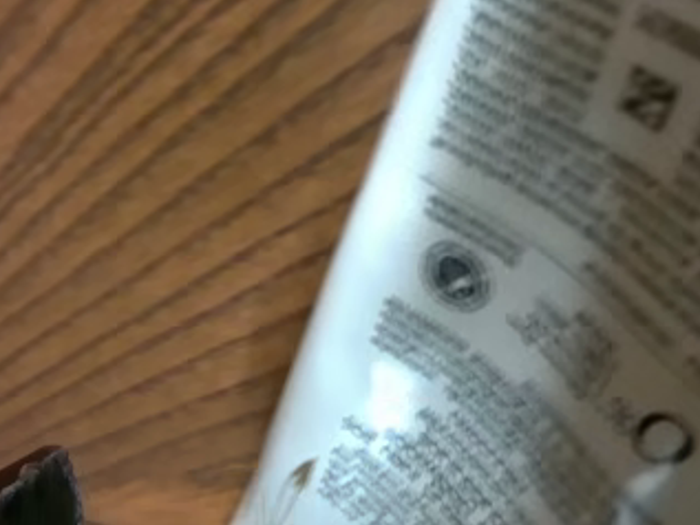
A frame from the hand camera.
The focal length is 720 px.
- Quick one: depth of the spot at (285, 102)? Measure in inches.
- 4.6 inches
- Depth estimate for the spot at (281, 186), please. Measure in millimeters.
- 123 millimeters
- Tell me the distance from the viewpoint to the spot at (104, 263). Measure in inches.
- 6.0 inches
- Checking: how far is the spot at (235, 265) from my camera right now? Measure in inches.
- 5.2 inches
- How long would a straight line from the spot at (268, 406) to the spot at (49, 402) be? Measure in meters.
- 0.067 meters
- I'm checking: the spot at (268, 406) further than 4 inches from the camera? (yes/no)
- yes
